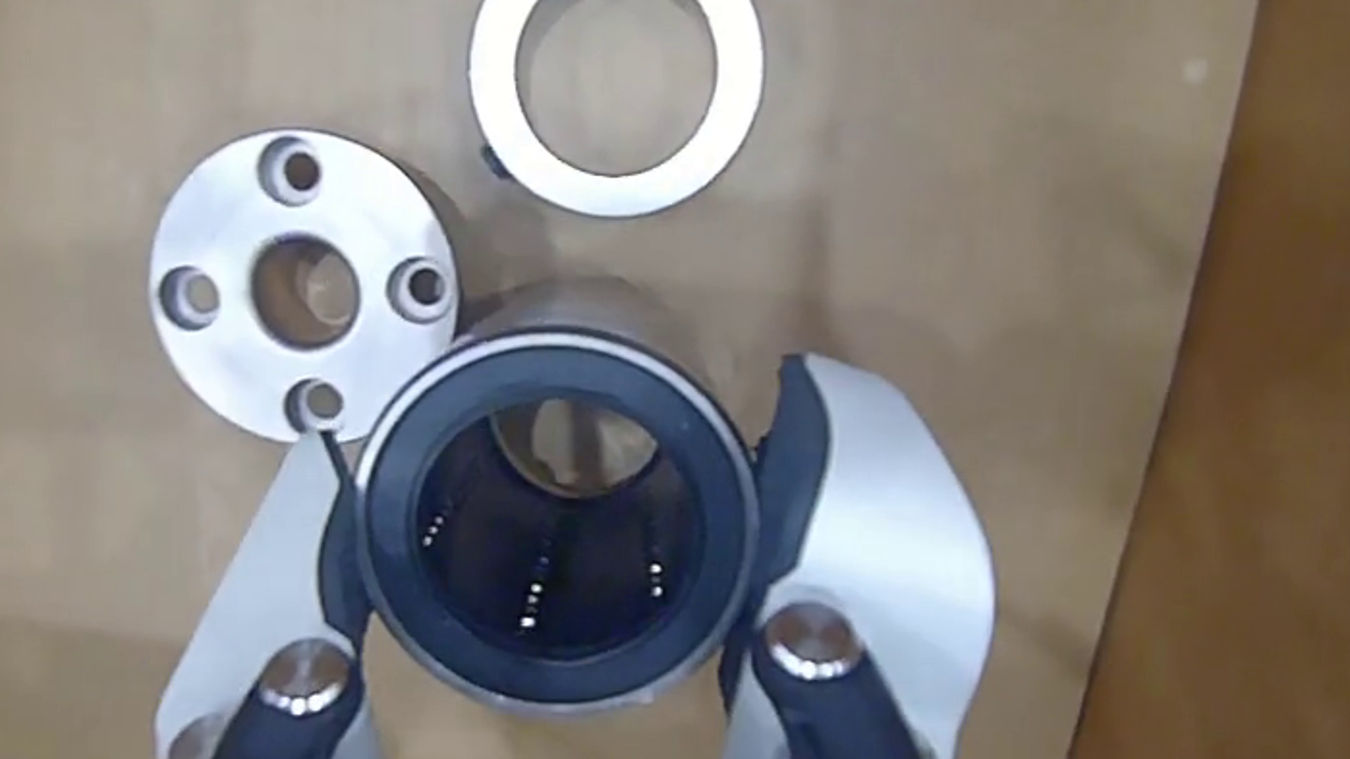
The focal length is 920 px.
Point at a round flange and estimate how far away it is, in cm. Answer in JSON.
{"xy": [296, 267], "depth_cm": 17.9}
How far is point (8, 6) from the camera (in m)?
0.180
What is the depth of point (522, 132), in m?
0.158
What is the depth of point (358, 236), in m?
0.165
